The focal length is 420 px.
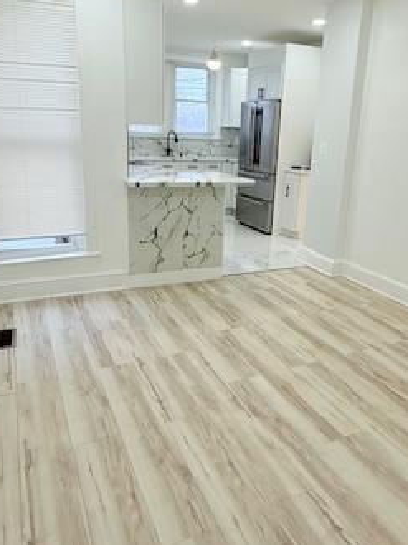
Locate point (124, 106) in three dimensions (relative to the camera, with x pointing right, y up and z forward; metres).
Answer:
(-0.63, 1.34, 3.33)

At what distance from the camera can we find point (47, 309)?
11.0 feet

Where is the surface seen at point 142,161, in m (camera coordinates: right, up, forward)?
(-0.88, 1.64, 6.10)

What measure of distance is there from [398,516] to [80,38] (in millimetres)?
3451

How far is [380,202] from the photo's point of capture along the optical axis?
373cm

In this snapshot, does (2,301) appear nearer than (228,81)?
Yes

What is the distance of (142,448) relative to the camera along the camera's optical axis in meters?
1.96

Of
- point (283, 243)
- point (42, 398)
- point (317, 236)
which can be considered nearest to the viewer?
point (42, 398)

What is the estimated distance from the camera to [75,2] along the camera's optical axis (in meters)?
2.98

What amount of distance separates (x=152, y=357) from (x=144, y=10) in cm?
275

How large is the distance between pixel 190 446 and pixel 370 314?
6.77ft

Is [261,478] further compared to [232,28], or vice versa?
[232,28]

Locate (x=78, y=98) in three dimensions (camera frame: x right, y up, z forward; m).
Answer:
(-0.96, 1.35, 3.20)

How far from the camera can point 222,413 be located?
86.5 inches

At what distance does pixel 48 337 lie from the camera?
2.91m

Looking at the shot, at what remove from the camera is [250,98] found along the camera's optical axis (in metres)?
5.91

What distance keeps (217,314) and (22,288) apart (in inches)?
62.3

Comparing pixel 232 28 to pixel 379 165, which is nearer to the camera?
pixel 379 165

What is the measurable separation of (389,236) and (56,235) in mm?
2843

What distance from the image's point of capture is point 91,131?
10.8 feet

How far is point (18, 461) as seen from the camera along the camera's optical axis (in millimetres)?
1887

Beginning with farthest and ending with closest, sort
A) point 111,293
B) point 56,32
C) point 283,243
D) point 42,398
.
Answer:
point 283,243, point 111,293, point 56,32, point 42,398

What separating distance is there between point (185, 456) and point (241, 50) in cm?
646
